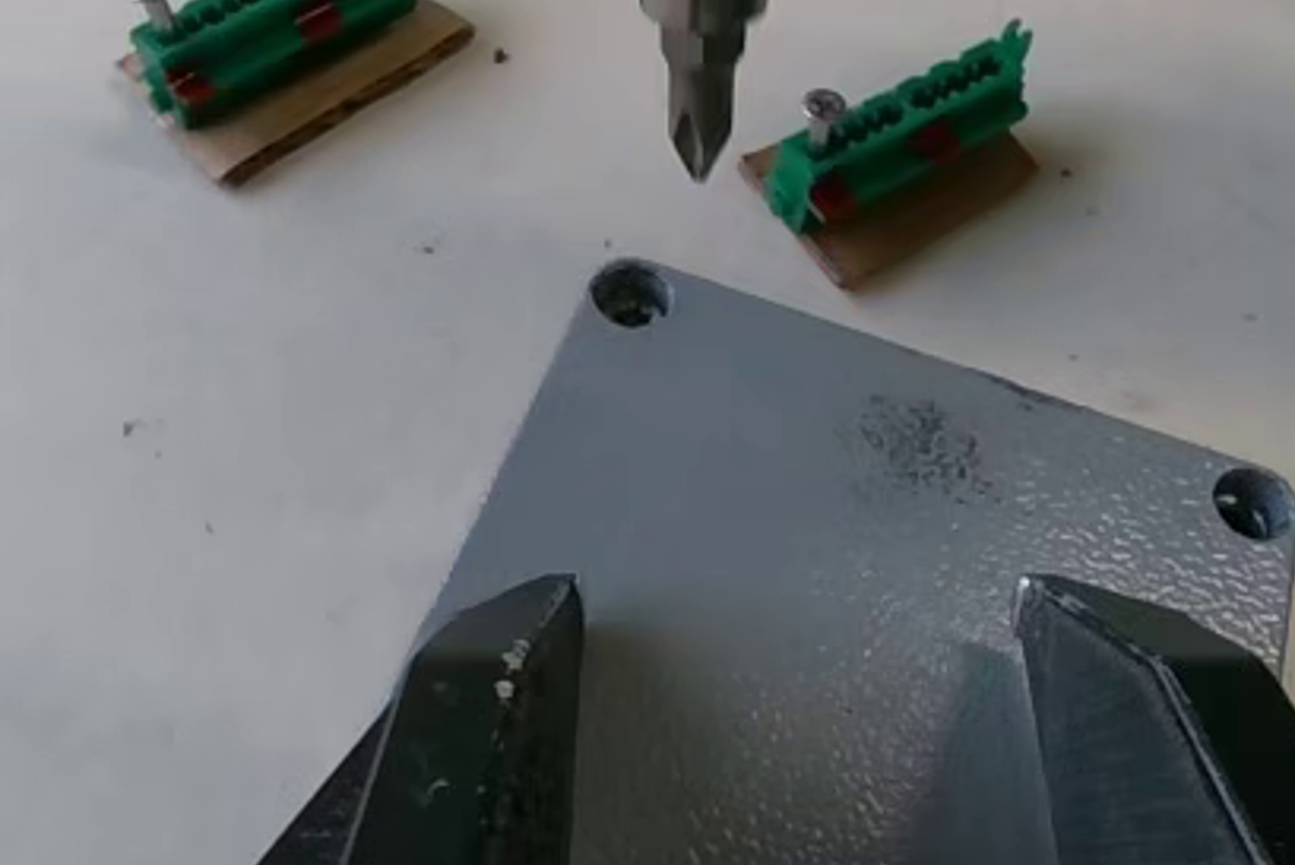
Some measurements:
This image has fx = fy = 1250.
How long would the small green terminal block near (x=853, y=156) be if I held it up to a ruler? 4.6 cm.
Before I do anything, I need to know how wide the small green terminal block near (x=853, y=156) is. 1.3 cm.
How far back from the lens is the small green terminal block near (x=853, y=156)? 18.5 cm.
